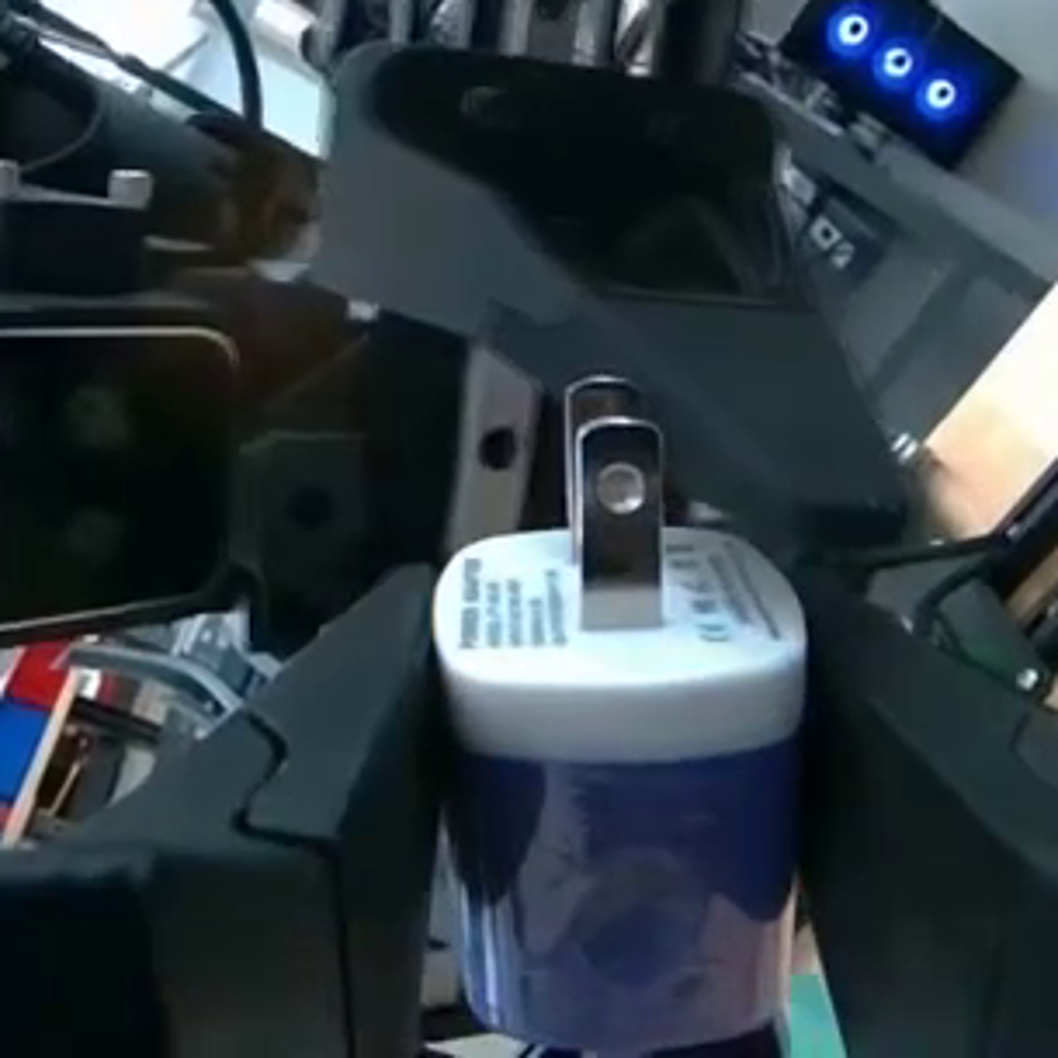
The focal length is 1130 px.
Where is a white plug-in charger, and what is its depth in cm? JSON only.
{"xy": [626, 622], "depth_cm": 8.5}
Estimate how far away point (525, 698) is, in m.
0.079
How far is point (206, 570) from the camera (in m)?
0.177
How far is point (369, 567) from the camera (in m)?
0.174
